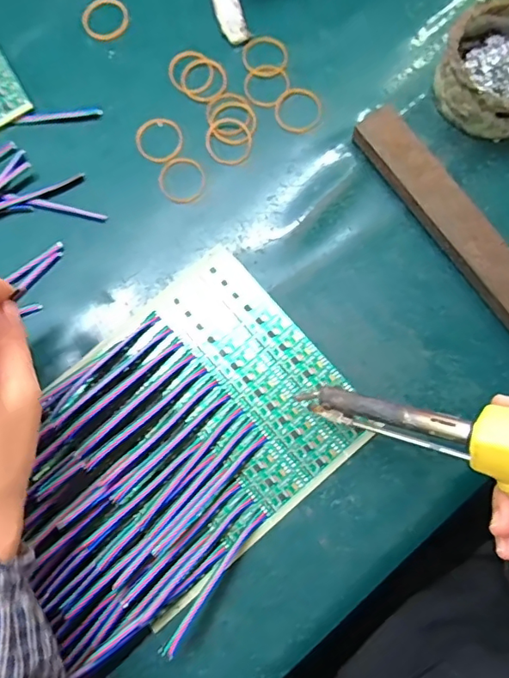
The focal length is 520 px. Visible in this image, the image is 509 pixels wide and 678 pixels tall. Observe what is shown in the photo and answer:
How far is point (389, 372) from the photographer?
13.39 inches

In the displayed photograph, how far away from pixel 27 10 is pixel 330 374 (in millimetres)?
358

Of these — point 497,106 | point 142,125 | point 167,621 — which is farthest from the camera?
point 142,125

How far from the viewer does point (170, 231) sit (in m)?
0.368

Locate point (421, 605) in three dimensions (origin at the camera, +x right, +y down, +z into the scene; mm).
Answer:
(134, 214, 396)

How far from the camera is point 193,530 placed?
320mm

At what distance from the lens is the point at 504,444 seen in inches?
8.95

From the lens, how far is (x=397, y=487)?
0.319 m

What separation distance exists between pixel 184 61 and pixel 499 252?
0.266 meters

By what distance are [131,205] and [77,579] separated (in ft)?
0.817

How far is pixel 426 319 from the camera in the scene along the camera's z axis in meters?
0.348

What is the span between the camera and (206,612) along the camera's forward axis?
30.8cm

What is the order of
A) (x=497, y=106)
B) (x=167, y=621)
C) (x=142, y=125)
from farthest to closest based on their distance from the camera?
(x=142, y=125)
(x=497, y=106)
(x=167, y=621)

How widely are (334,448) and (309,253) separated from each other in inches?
5.30

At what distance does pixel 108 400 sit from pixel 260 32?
296 mm

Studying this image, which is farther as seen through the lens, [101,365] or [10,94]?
[10,94]

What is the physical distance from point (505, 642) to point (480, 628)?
0.076ft

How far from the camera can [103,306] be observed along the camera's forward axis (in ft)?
1.177

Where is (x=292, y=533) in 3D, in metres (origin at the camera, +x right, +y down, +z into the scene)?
(0.024, 0.123, 0.317)

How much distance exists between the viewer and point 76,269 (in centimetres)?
36.6

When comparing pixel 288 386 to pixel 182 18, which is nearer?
pixel 288 386

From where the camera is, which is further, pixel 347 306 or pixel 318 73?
pixel 318 73

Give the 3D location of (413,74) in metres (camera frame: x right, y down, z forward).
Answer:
(0.117, -0.193, 0.389)
